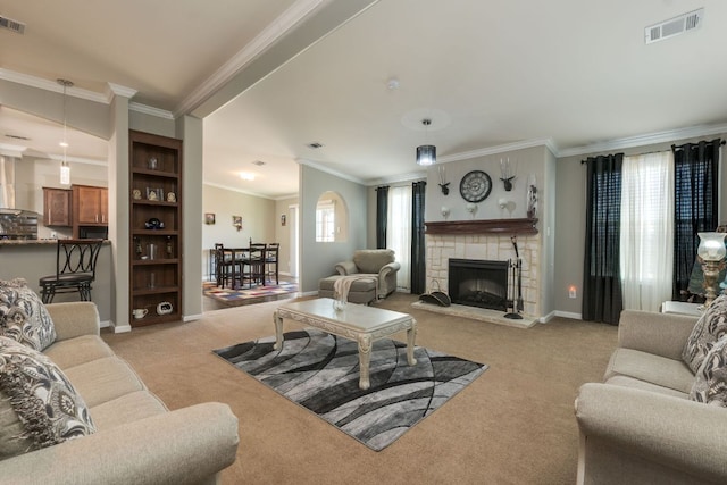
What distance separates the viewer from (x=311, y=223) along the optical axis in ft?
20.4

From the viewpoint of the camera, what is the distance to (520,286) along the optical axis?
4.57 meters

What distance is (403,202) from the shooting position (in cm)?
687

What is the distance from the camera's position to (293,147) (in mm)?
5320

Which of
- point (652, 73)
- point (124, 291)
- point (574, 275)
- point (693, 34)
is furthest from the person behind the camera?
point (574, 275)

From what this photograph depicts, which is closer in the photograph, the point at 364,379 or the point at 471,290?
the point at 364,379

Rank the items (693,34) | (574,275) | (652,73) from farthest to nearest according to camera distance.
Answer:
(574,275), (652,73), (693,34)

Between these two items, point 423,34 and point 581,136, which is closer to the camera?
point 423,34

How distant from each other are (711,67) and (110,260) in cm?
644

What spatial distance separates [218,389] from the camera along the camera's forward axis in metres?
2.36

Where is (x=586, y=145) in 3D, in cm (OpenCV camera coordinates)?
(325, -140, 458)

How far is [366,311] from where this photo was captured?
300cm

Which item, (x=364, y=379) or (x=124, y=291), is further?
(x=124, y=291)

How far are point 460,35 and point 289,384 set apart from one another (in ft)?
9.83

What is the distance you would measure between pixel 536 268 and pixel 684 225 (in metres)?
1.71

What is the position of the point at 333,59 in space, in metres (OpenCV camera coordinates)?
(-0.27, -1.62, 2.79)

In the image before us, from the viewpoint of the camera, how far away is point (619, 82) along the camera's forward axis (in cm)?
292

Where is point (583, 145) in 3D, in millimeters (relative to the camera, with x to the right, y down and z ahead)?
(3208, -1409, 4598)

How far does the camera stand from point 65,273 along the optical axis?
3523 millimetres

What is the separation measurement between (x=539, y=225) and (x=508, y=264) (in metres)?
0.69

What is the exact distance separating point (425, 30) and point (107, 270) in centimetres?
444

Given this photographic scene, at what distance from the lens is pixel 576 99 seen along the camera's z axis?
328 centimetres

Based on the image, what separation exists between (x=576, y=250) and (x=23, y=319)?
19.3ft
